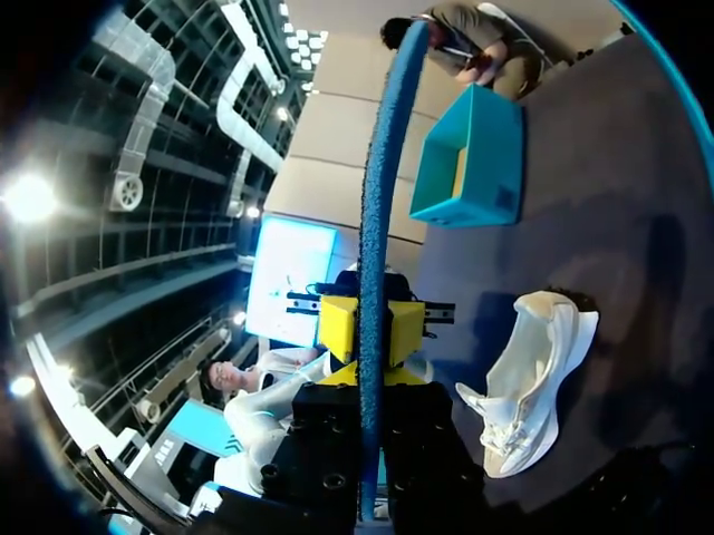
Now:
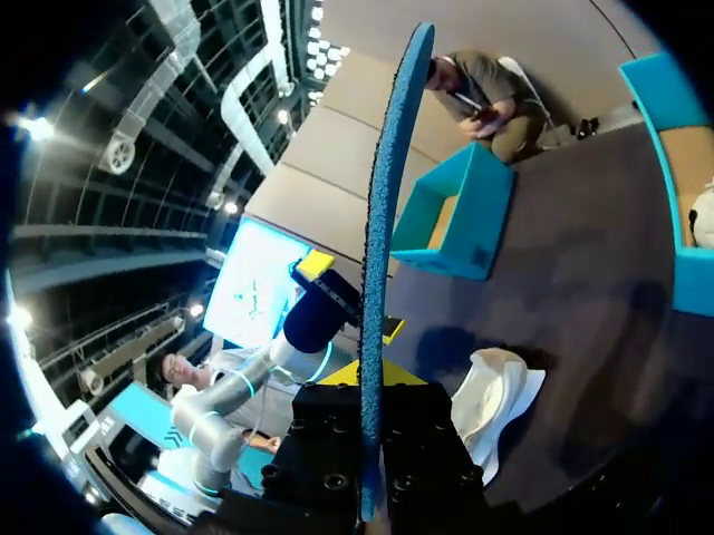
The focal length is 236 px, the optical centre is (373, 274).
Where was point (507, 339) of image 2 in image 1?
[551, 281]
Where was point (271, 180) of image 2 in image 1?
[283, 175]
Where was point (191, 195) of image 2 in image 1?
[210, 210]
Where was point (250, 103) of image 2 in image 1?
[245, 109]
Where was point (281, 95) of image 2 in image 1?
[275, 93]
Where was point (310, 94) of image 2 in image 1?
[304, 86]
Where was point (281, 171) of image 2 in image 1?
[291, 164]
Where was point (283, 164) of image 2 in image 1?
[292, 157]
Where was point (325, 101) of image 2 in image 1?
[317, 88]
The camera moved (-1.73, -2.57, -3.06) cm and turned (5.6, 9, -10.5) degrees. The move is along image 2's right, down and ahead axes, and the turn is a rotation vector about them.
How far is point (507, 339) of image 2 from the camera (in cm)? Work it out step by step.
In image 1: (551, 281)
Lens distortion: too large to triangulate
Depth: about 36.2 cm
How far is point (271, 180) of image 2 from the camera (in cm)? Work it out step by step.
In image 1: (283, 175)
Lens distortion: too large to triangulate
Depth: about 195.0 cm
